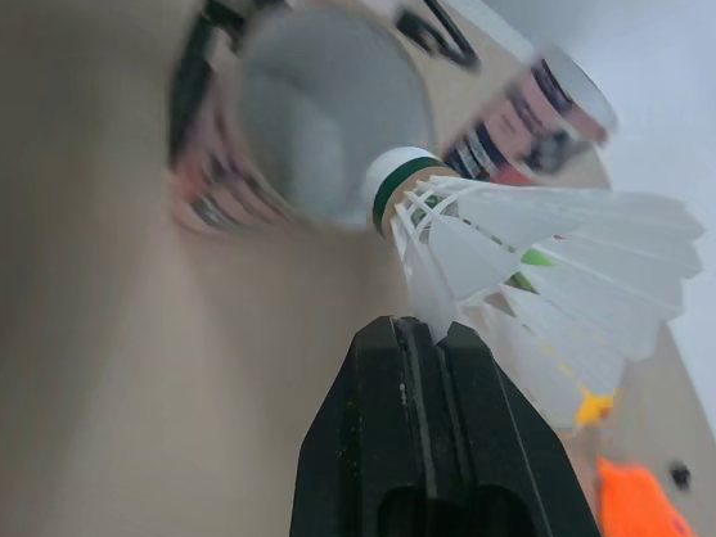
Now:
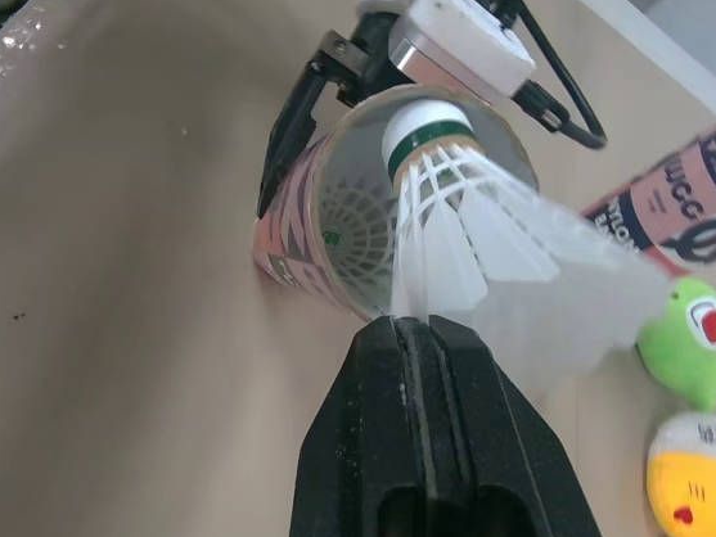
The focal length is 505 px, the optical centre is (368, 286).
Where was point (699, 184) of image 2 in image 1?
[537, 103]
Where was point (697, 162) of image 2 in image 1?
[532, 85]
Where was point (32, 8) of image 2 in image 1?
out of view
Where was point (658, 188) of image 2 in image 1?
[506, 113]
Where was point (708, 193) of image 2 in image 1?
[545, 110]
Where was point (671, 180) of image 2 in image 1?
[515, 105]
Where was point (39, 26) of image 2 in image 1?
out of view
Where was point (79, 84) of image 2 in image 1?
out of view
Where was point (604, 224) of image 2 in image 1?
[467, 152]
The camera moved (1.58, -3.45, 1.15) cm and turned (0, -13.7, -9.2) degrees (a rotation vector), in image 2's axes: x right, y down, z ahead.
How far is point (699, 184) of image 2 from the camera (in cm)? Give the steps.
In image 1: (537, 103)
Lens distortion: small
Corrected for the turn = (537, 103) rotated by (0, 13.7, 9.2) degrees = (718, 123)
Parallax in y = 123 - 184 = -61 px
Pixels from centre = 123 - 286 = -163 px
Depth = (focal length * move down - pixels from centre * move ahead) / parallax = (505 * (-3.45) - (-163) * 1.15) / (-61) = (-1742.25 - (-187.45)) / (-61) = -1554.8 / (-61) = 25.5 cm
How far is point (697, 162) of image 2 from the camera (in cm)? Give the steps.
In image 1: (532, 85)
Lens distortion: small
Corrected for the turn = (532, 85) rotated by (0, 13.7, 9.2) degrees = (715, 103)
Parallax in y = 103 - 162 = -59 px
Pixels from centre = 103 - 286 = -183 px
Depth = (focal length * move down - pixels from centre * move ahead) / parallax = (505 * (-3.45) - (-183) * 1.15) / (-59) = (-1742.25 - (-210.45)) / (-59) = -1531.8 / (-59) = 26.0 cm
